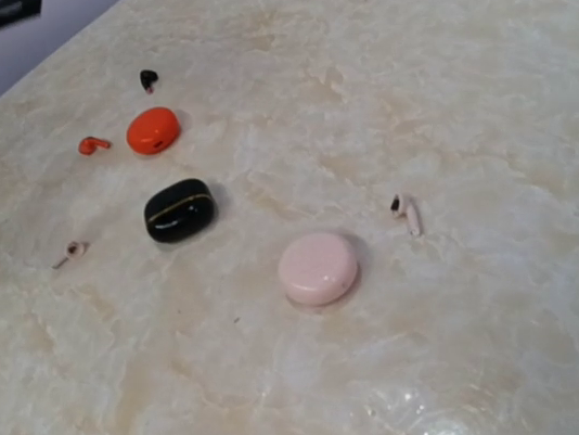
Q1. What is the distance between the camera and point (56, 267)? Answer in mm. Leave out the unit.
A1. 435

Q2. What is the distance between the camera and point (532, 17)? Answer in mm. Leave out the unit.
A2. 431

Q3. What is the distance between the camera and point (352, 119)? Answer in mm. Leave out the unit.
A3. 423

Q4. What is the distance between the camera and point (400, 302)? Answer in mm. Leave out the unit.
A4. 315

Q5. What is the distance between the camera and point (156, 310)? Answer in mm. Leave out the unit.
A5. 371

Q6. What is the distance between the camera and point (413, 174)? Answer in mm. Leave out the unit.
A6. 370

